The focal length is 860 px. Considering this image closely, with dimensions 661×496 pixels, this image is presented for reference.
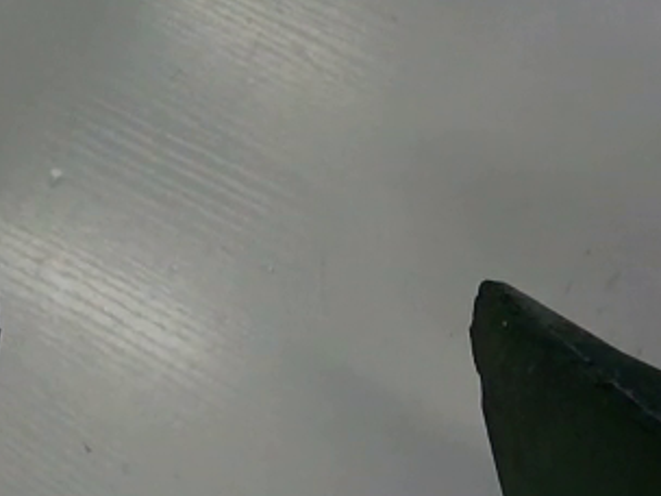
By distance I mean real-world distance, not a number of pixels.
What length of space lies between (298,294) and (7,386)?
117 millimetres

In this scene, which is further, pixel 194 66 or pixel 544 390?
pixel 194 66

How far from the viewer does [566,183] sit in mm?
279

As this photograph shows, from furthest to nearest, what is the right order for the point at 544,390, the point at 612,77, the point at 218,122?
the point at 218,122
the point at 612,77
the point at 544,390

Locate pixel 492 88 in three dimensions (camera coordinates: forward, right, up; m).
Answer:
(0.280, 0.052, 0.052)

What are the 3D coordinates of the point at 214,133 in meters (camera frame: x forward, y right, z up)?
(0.296, -0.041, 0.040)

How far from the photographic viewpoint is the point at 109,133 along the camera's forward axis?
30.2 cm

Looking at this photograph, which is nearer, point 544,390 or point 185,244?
point 544,390

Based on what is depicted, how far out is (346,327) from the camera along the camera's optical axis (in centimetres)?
29.3

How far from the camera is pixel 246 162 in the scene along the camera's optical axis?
295 millimetres

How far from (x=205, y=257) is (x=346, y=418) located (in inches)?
2.88

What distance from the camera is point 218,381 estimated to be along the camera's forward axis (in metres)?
0.30

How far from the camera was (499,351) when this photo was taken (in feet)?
0.45

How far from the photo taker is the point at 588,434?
99mm

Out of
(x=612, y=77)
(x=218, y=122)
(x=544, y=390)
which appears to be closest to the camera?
(x=544, y=390)

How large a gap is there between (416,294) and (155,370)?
0.316 ft

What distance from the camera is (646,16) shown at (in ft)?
0.89

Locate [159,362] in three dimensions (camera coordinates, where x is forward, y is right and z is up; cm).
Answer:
(30.4, -6.1, -4.1)

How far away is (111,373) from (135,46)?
0.12 m

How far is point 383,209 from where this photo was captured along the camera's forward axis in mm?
288

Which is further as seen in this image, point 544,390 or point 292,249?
point 292,249

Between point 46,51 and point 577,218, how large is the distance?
19.5cm

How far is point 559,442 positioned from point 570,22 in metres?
0.20
